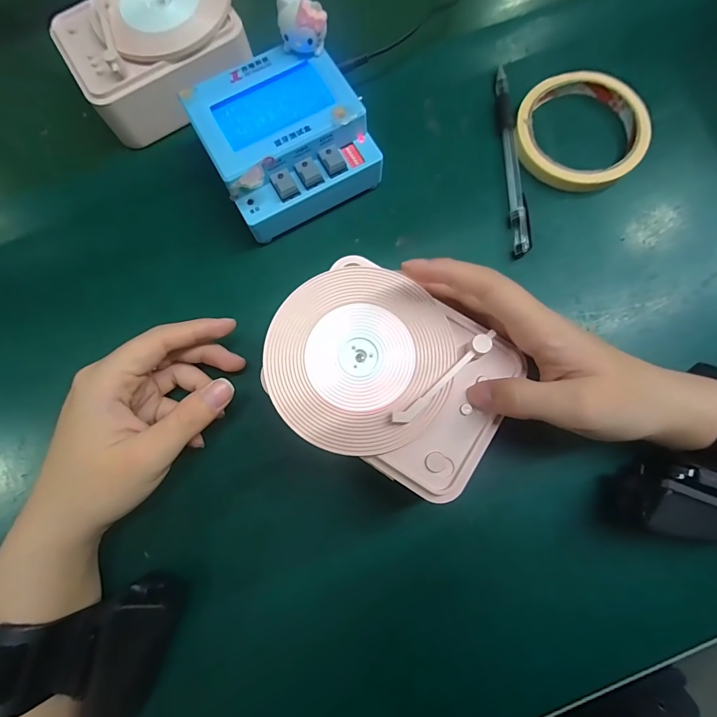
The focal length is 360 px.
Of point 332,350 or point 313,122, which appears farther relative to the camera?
point 313,122

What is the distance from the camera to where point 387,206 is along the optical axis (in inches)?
10.52

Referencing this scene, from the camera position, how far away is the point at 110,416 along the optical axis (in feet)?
0.601

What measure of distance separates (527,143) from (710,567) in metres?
0.295

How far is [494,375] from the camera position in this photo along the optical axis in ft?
0.656

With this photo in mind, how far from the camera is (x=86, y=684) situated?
0.584 ft

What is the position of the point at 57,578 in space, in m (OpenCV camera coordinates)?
(-0.145, 0.106, 0.175)

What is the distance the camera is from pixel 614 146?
10.67 inches

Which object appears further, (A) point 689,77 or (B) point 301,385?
(A) point 689,77

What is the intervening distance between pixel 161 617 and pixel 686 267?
38.4 centimetres

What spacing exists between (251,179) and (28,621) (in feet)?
0.817

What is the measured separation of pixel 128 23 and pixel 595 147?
356mm

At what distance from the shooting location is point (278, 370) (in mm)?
194

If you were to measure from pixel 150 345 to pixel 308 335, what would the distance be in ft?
0.278

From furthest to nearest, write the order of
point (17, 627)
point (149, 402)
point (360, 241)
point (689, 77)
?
1. point (689, 77)
2. point (360, 241)
3. point (149, 402)
4. point (17, 627)

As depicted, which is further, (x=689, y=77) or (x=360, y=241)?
(x=689, y=77)

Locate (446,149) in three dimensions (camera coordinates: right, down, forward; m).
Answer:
(0.066, -0.157, 0.273)

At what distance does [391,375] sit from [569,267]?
158 mm

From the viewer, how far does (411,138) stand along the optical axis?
276mm

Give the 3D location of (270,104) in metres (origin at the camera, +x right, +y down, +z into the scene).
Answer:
(-0.057, -0.165, 0.236)

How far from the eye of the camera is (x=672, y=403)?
0.176 meters

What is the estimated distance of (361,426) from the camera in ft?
0.618

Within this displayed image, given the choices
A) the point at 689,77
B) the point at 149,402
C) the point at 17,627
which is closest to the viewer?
the point at 17,627
